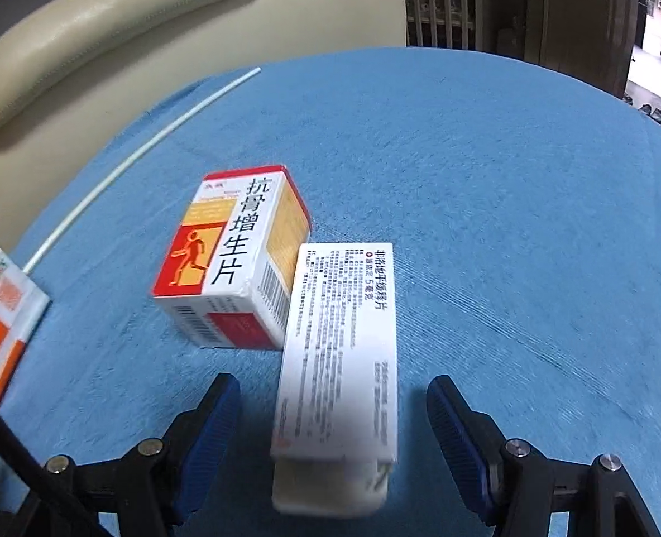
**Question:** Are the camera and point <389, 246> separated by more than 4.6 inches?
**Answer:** Yes.

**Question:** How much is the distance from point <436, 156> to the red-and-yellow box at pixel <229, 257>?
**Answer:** 6.8 inches.

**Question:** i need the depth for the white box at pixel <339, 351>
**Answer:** 5.1 inches.

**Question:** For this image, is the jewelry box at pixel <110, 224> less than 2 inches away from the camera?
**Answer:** Can't see any jewelry box.

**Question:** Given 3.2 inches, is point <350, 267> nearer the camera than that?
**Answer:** No.

